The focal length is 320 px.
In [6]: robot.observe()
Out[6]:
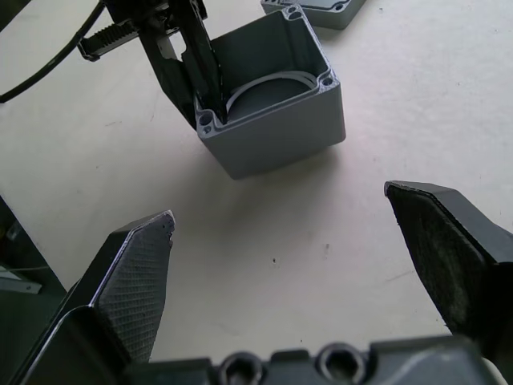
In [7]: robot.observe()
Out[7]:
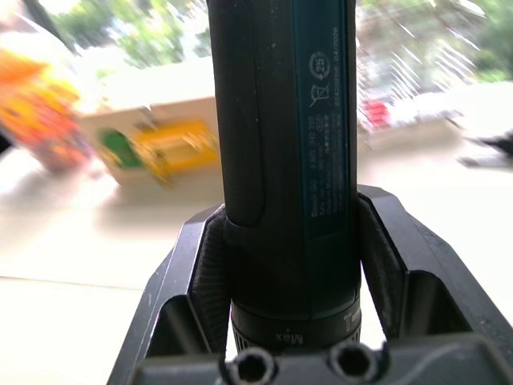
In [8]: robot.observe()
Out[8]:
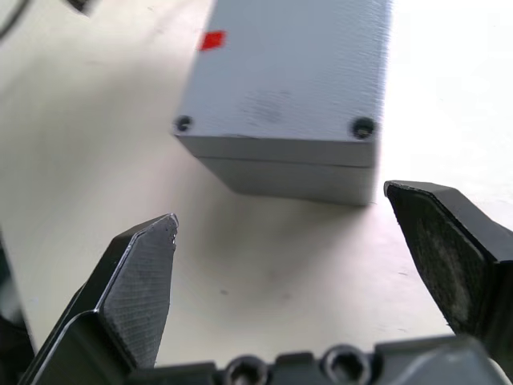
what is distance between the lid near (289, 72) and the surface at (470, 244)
2.7 inches.

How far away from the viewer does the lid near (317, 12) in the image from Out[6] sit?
8.8 inches.

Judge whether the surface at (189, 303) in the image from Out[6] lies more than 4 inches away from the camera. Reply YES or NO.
YES.

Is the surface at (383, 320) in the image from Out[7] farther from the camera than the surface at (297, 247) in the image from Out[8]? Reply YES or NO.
NO.

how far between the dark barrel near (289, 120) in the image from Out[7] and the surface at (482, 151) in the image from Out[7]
15.6 inches.

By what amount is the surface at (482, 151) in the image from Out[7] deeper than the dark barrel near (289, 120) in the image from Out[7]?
11.8 inches.

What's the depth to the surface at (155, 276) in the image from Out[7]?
2.6 inches.

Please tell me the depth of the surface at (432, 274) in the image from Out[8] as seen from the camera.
3.1 inches.

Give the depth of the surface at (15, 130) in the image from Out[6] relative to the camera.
11.7 inches.

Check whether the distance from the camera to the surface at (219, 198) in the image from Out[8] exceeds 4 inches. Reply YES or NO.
YES.

